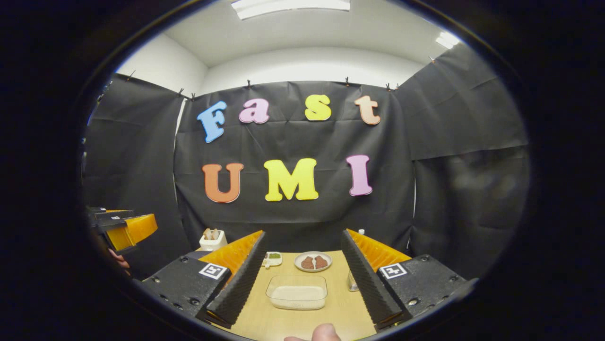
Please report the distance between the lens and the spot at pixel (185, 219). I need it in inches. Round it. 32 in
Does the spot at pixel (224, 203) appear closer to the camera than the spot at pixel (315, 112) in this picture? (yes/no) Yes
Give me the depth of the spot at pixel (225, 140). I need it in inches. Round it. 38 in
